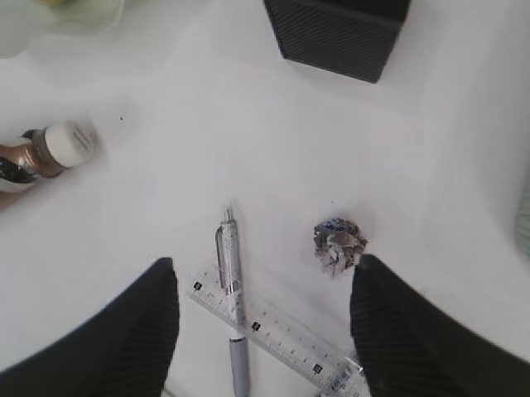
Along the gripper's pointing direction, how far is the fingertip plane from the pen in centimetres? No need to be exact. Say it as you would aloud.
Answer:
Fifteen centimetres.
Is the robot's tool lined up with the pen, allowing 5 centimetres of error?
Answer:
No.
